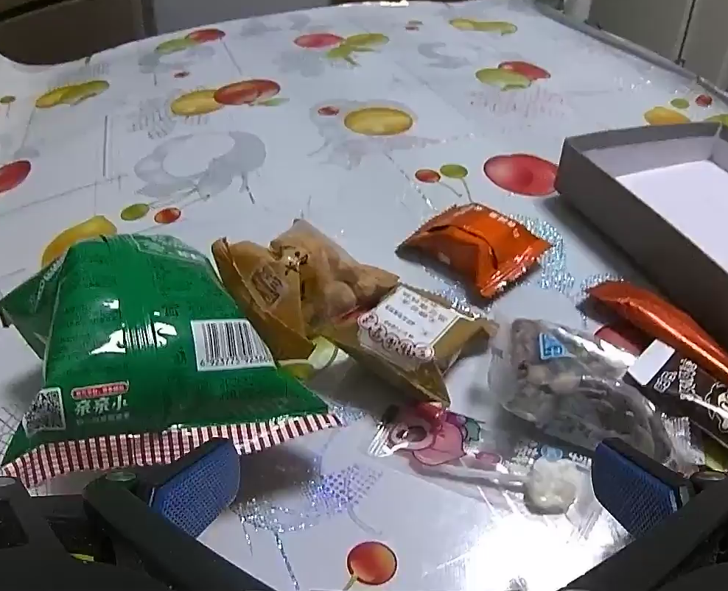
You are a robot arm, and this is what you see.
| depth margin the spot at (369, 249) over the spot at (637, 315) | 5.4 centimetres |
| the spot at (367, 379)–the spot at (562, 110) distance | 34.0 centimetres |
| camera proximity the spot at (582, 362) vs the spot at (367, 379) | The spot at (582, 362) |
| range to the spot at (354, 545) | 18.5 centimetres |
